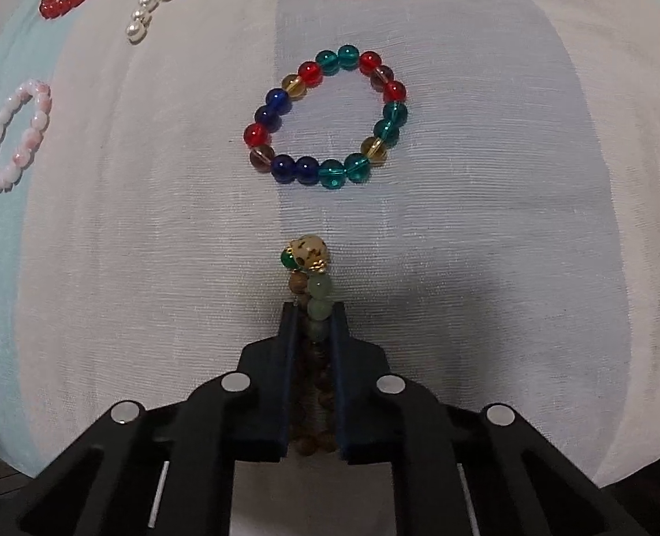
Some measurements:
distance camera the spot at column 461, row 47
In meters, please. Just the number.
0.132

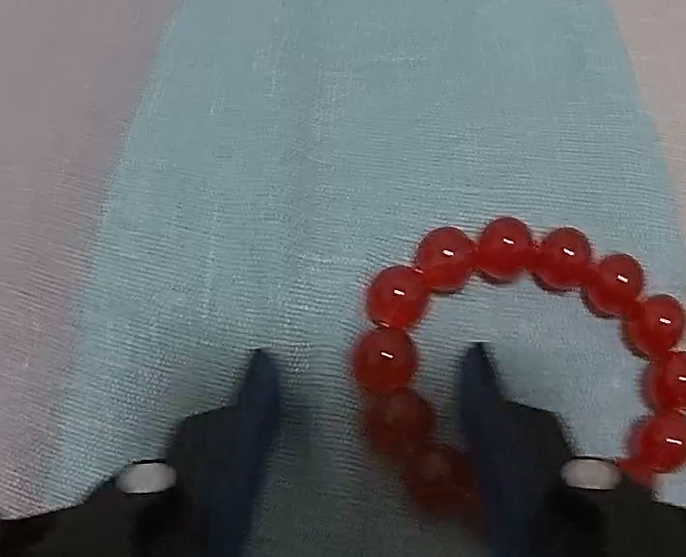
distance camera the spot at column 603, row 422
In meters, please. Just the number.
0.113

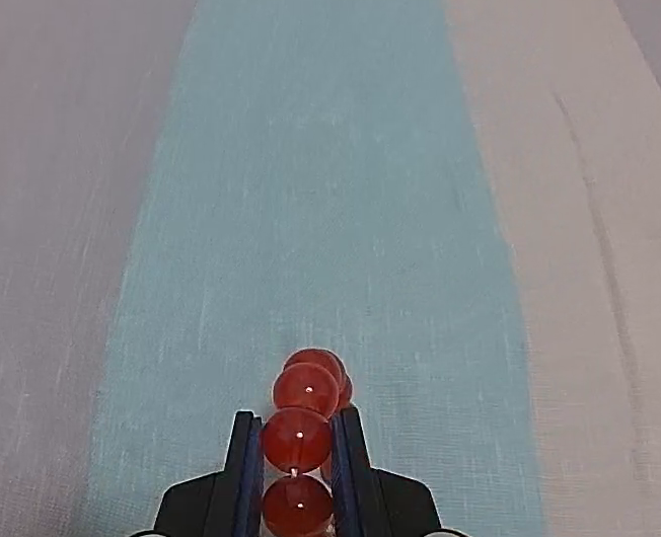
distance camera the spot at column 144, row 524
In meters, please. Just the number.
0.163

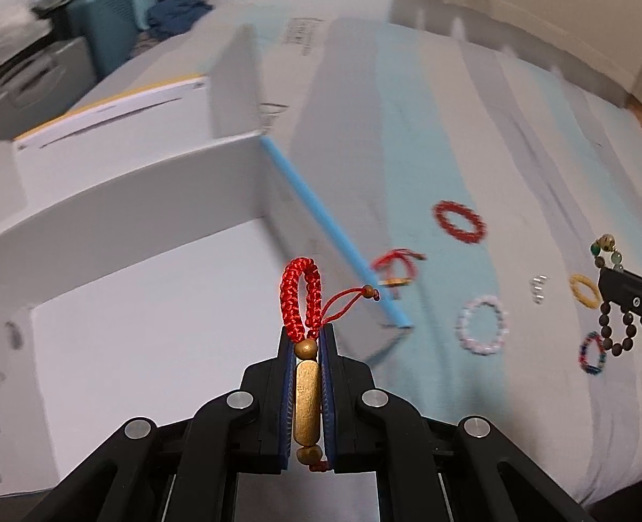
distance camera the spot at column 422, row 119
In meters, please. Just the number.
0.595

